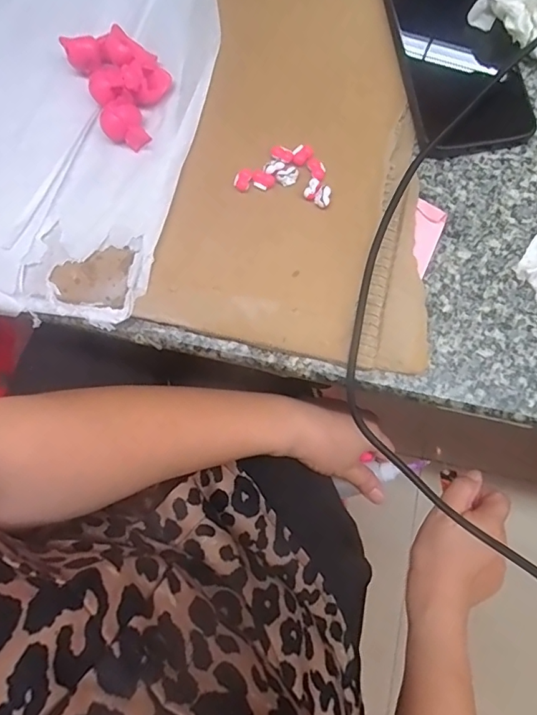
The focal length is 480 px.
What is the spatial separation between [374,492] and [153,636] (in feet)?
0.890

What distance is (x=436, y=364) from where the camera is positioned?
0.286 m

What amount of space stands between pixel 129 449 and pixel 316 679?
187mm

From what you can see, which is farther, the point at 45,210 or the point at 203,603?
the point at 45,210

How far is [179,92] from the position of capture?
316mm

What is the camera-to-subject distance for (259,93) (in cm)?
31.1

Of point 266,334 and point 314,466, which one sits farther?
point 314,466

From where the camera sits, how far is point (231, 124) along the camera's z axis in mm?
307

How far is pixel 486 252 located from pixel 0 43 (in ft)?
1.217

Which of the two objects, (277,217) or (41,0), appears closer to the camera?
(277,217)

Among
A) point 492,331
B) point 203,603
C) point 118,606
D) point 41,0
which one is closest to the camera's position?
point 118,606

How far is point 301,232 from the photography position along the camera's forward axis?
0.299m

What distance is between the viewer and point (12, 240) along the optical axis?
307mm

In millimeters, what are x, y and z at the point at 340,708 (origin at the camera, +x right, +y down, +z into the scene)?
(47, 219, 327)

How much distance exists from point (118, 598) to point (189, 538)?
5.43 inches

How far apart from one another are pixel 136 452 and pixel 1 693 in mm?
146

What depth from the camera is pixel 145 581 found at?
0.714 ft

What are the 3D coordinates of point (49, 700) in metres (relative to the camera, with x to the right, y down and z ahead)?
(-0.067, 0.106, 0.169)

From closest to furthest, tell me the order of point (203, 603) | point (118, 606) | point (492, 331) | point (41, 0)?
point (118, 606) → point (203, 603) → point (492, 331) → point (41, 0)

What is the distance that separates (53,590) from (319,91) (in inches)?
12.32

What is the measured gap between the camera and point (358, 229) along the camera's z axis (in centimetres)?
29.5

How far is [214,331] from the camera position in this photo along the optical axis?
29.6cm

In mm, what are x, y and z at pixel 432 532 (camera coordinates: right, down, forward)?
(135, 140, 399)
